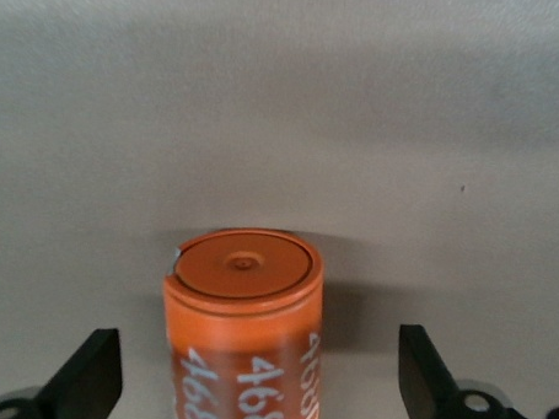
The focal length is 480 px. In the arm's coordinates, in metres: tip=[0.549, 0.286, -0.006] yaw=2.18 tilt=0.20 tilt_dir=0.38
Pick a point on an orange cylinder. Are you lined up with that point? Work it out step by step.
Orange cylinder: at (243, 286)
Where the gripper would land: (262, 337)
Error right in the picture ~ -0.001 m
Error up in the picture ~ 0.036 m
Picture right, in the arm's axes = (cos(yaw), sin(yaw)) = (cos(2.18), sin(2.18)) = (-0.572, 0.820)
Picture up, in the arm's axes = (-sin(yaw), cos(yaw)) = (-0.820, -0.572)
Move = error right * picture right + error up * picture up = -0.001 * (-0.572, 0.820) + 0.036 * (-0.820, -0.572) = (-0.029, -0.021) m
Target = tip + move = (0.549, 0.286) + (-0.029, -0.021) = (0.520, 0.265) m
Distance to move = sqrt((-0.029)**2 + (-0.021)**2) = 0.036 m
Lined up (within 0.02 m)? 0.036 >= 0.02, so no
